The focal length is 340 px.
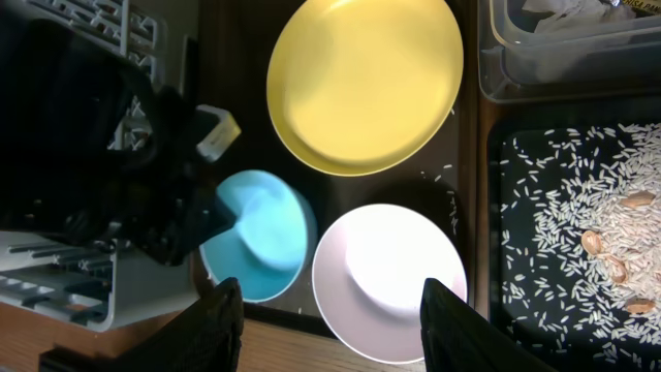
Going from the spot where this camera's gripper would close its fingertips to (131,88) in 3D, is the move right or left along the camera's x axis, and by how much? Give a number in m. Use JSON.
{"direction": "left", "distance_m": 0.121}

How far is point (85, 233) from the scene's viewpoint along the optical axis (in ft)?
0.72

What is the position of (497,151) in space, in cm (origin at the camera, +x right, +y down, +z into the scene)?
(13.6, -2.6, 26.7)

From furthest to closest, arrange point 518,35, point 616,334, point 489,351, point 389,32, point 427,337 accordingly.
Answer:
1. point 389,32
2. point 616,334
3. point 518,35
4. point 427,337
5. point 489,351

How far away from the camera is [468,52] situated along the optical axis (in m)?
0.28

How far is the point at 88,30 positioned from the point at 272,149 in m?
0.24

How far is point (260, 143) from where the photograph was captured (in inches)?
14.41

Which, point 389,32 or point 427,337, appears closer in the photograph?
point 427,337

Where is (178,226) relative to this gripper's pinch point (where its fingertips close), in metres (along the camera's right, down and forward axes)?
(-0.113, -0.002, 0.159)

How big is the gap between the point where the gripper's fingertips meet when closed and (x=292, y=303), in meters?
0.26

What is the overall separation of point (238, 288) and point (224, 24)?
15.05 inches

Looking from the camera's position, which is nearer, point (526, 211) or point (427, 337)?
point (427, 337)

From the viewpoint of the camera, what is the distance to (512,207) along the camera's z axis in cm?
26.1

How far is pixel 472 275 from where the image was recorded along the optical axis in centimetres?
27.1

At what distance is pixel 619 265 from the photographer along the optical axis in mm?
231

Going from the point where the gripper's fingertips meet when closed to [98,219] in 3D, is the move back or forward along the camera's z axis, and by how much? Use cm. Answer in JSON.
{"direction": "forward", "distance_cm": 12.6}

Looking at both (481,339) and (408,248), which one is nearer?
(481,339)

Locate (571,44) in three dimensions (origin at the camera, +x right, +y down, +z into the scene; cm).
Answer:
(12.8, -7.3, 17.3)

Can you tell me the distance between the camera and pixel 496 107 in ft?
0.88

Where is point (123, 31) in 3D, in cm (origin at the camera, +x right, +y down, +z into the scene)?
(-19.8, -14.8, 32.2)

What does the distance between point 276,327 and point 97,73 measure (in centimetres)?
27.3

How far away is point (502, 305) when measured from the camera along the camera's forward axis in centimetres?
26.2

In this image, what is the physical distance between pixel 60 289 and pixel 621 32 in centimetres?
57.7

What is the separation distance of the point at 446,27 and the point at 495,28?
10.2 centimetres

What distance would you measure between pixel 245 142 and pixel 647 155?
345mm

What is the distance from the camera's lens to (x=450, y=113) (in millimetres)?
283

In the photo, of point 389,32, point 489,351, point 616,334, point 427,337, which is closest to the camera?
point 489,351
